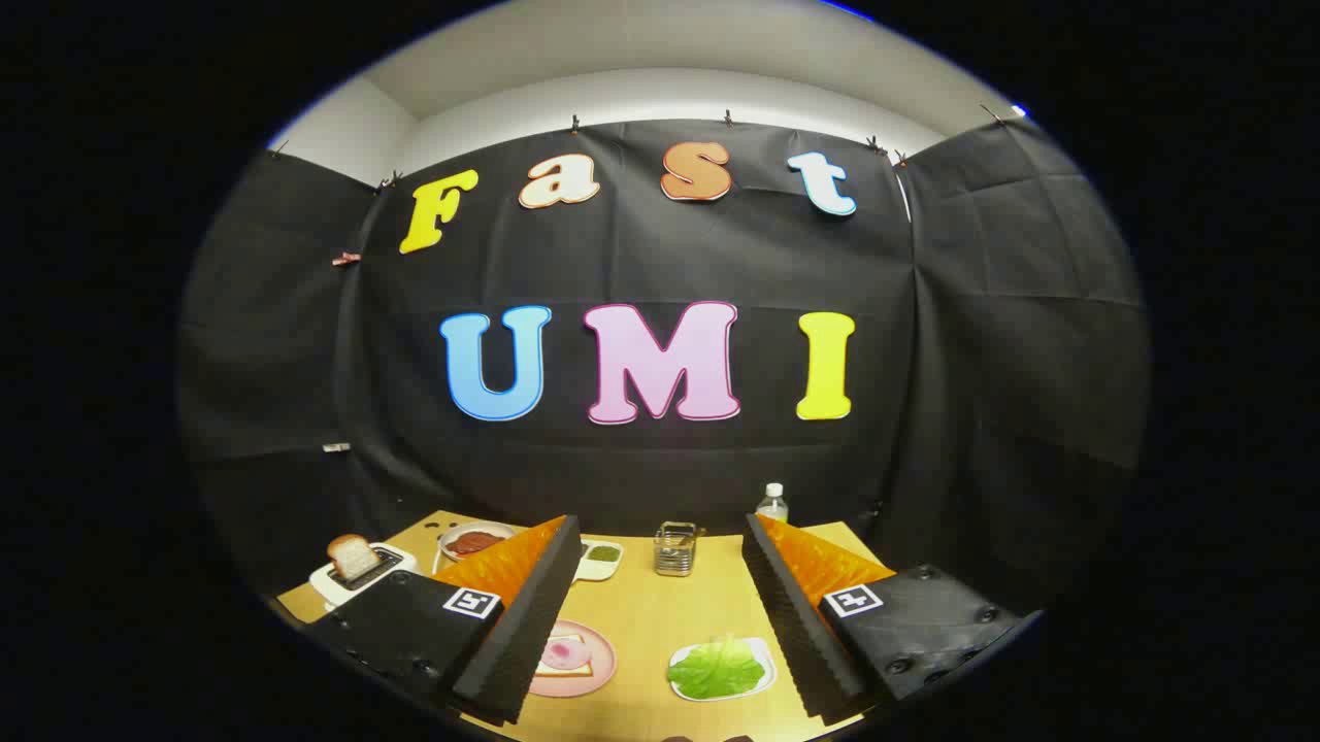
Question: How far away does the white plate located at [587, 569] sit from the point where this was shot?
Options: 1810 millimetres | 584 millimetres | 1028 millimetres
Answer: 584 millimetres

